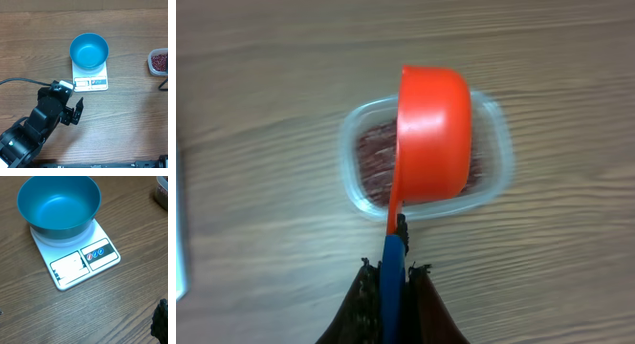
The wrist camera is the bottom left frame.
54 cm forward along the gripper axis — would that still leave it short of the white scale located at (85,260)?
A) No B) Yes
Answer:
A
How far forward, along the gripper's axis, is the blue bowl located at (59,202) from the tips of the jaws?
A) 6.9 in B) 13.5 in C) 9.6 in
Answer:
B
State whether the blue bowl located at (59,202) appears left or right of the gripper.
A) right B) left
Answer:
B
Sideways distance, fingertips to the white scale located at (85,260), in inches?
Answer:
Right by 0.6 in
